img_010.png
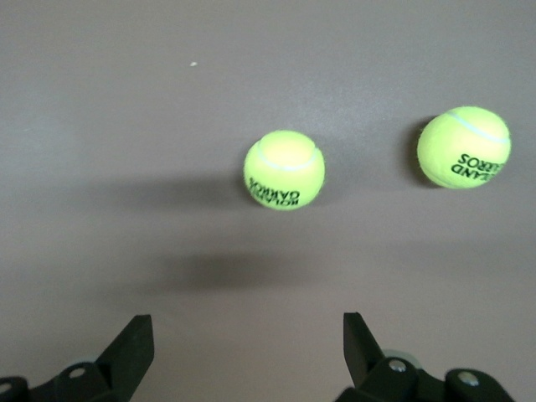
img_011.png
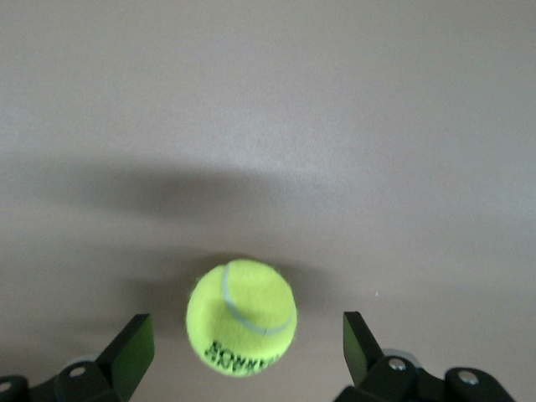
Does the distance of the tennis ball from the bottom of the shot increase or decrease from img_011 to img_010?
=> increase
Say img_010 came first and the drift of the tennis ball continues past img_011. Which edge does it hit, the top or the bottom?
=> the bottom
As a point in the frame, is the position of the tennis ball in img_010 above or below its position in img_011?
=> above
